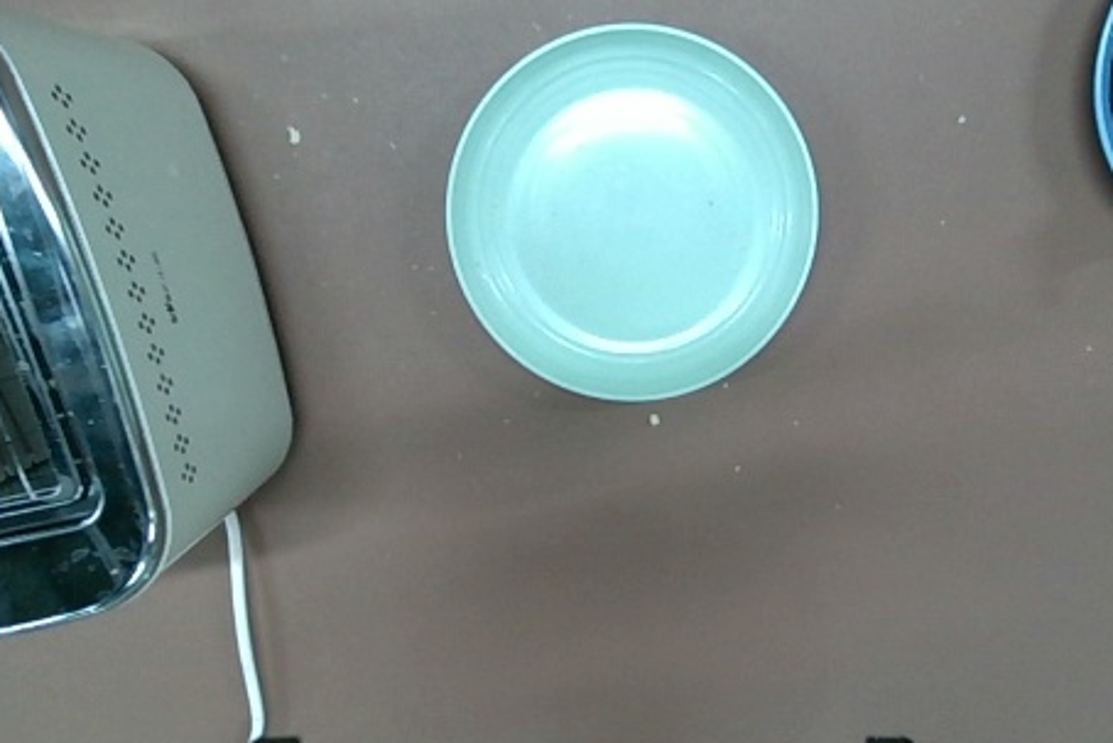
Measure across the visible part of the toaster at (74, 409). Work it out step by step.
True size ≈ 24.8 cm
Edges: (74, 30), (74, 619)
Apparent size = 619 - 30 = 589 px
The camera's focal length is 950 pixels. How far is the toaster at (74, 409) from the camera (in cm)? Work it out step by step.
Depth = focal length × true size / apparent size = 950 × 24.8 / 589 = 40.0 cm
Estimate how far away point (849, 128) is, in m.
0.522
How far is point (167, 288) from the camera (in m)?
0.411
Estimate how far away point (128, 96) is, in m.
0.420
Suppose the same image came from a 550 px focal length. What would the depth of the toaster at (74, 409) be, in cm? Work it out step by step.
Depth = focal length × true size / apparent size = 550 × 24.8 / 589 = 23.2 cm
